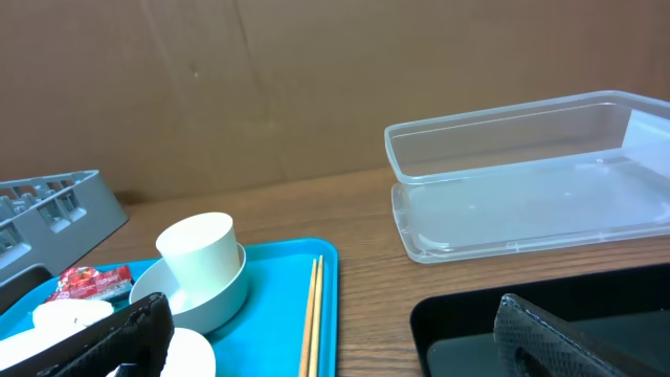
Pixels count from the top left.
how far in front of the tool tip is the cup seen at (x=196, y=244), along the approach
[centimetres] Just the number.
21.4

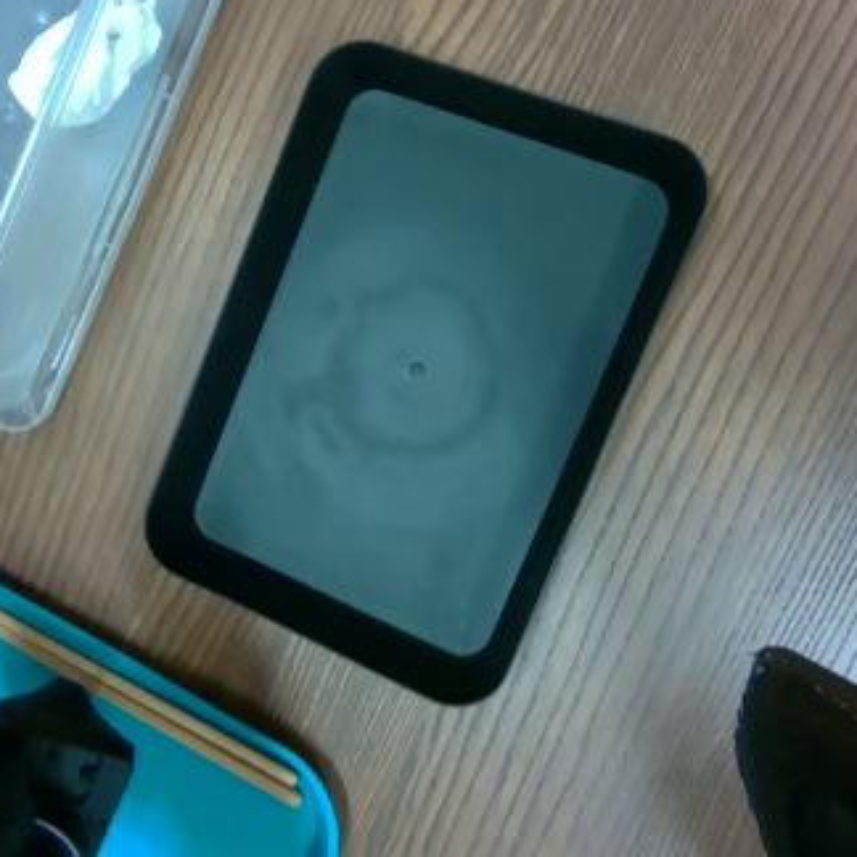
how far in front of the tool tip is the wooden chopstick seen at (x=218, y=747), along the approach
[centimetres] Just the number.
25.7

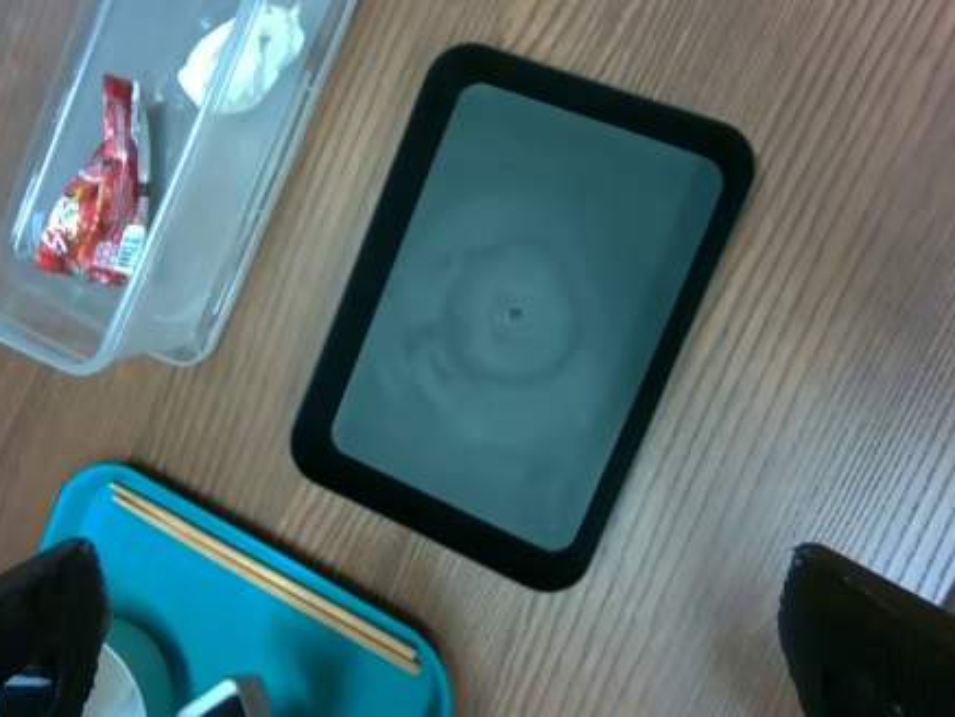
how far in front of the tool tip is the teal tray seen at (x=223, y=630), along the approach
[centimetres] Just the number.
27.4

